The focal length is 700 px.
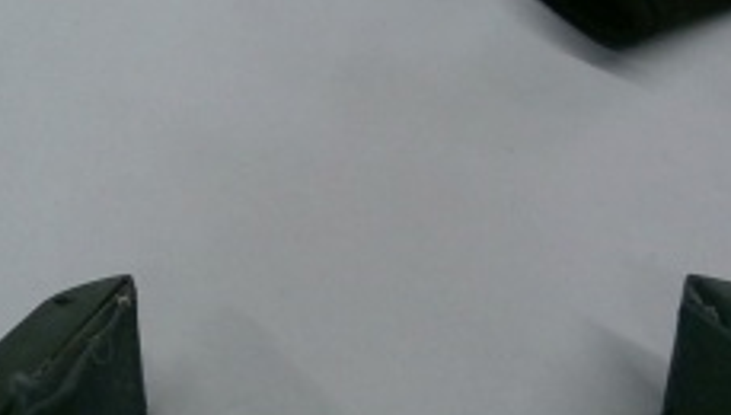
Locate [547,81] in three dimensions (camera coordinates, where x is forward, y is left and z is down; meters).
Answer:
(0.139, -0.035, -0.024)

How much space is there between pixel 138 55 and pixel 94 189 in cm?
3.3

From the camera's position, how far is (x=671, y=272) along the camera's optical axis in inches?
4.56

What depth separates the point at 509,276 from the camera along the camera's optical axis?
11.5cm

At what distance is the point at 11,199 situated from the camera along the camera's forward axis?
0.120 meters

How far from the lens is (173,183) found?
0.123 metres

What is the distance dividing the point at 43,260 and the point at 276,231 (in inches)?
1.53

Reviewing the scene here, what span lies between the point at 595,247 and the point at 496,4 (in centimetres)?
6.0

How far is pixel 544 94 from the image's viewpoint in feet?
0.450

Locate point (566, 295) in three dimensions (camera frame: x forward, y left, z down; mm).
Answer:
(113, -33, 14)

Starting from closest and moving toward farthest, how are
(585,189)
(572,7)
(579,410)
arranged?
(579,410) < (585,189) < (572,7)

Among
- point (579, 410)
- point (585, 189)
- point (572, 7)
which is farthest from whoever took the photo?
point (572, 7)

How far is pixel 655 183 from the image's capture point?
126mm

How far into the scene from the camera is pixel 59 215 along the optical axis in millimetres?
119

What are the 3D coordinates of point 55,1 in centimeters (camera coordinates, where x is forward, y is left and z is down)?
(14.8, 6.5, -4.3)

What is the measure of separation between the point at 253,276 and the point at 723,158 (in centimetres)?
8.8

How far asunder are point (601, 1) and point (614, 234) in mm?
54

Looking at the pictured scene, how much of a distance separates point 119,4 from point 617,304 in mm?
115

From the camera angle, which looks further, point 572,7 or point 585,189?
point 572,7

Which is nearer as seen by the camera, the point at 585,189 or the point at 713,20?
the point at 585,189

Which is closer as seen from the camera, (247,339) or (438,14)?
(247,339)

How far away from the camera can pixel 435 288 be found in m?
0.113

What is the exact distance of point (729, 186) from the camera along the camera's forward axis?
0.126 metres
